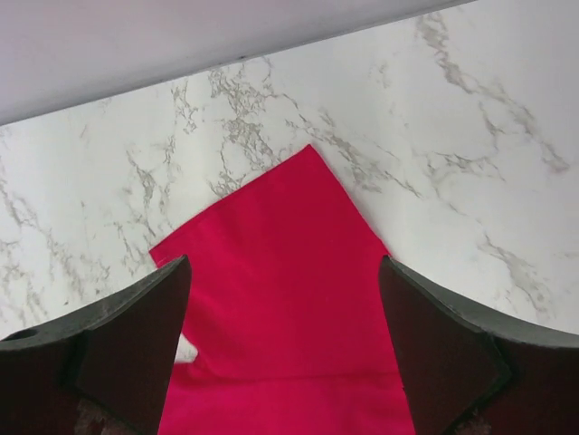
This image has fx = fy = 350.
How much farther forward along the gripper's axis is the red cloth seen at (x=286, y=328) than the fingertips?
Roughly 3.6 cm
Compute the lateral displacement of the red cloth from the center of the fingertips.
0.1 cm to the right
